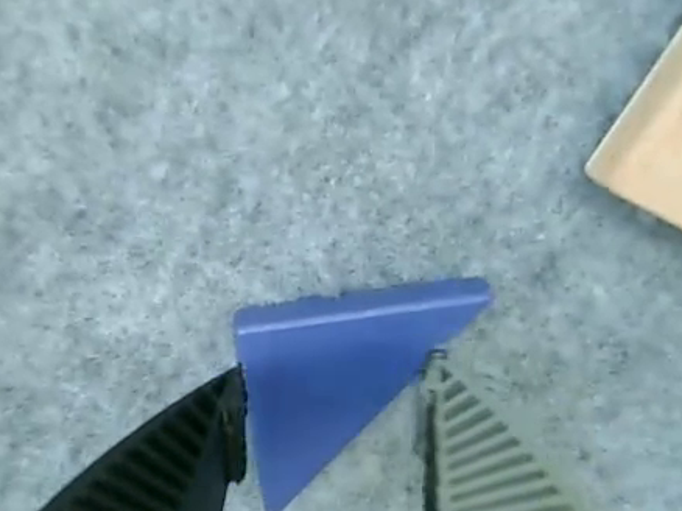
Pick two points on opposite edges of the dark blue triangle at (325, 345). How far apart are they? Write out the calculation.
Real size ~ 2.8 cm
Edges: (282, 302), (385, 406)
Apparent size = sqrt((385 - 282)**2 + (406 - 302)**2) = 146 px
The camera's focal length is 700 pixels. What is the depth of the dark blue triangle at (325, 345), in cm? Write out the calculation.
Distance from the camera = focal length * real size / apparent size = 700 * 2.8 / 146 = 13.4 cm
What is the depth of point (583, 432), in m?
0.155
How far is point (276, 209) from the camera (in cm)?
12.3
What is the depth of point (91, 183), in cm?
11.7
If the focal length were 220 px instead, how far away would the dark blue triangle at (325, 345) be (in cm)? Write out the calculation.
Distance from the camera = focal length * real size / apparent size = 220 * 2.8 / 146 = 4.2 cm
